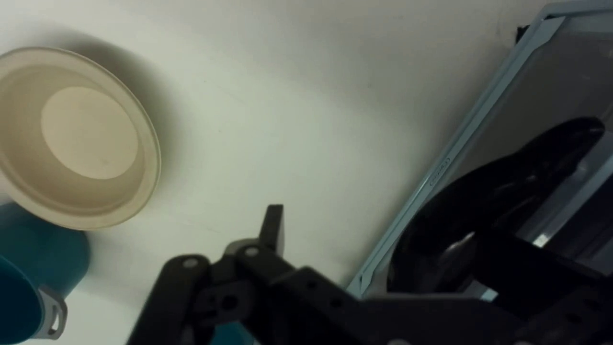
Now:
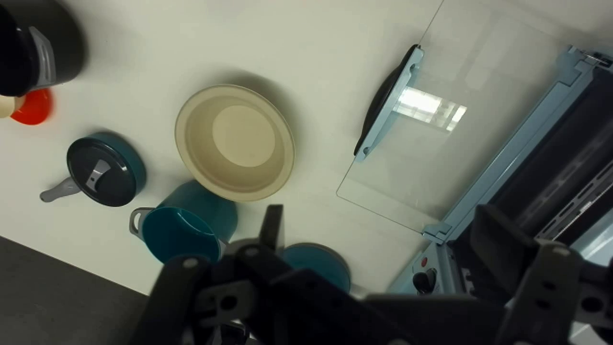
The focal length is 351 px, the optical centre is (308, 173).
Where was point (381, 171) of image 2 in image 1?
[287, 182]
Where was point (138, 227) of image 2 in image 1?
out of view
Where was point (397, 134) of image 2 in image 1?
[305, 131]
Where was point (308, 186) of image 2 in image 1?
[189, 205]
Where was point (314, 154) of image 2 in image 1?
[195, 160]
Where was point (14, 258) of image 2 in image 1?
out of view
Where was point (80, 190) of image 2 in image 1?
out of view
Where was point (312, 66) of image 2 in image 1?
[184, 32]
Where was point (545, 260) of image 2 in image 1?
on the gripper
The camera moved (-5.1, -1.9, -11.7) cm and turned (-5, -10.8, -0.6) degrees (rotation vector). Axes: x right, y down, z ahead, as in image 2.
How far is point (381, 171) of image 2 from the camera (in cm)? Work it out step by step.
Same point in image 1: (287, 182)
Lens distortion: small
With the camera's turn undone = (287, 182) rotated by (5, 10.8, 0.6) degrees = (354, 151)
Parallax in x = 354 - 381 = -27 px
Pixels from centre = 354 - 308 = 46 px
Depth = (focal length * move right - pixels from centre * move ahead) / parallax = (351 * (-5.1) - 46 * (-11.7)) / (-27) = (-1790.1 - (-538.2)) / (-27) = -1251.9 / (-27) = 46.4 cm
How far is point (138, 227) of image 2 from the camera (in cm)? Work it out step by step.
Same point in image 1: out of view, so can't triangulate
Estimated depth: about 48.0 cm
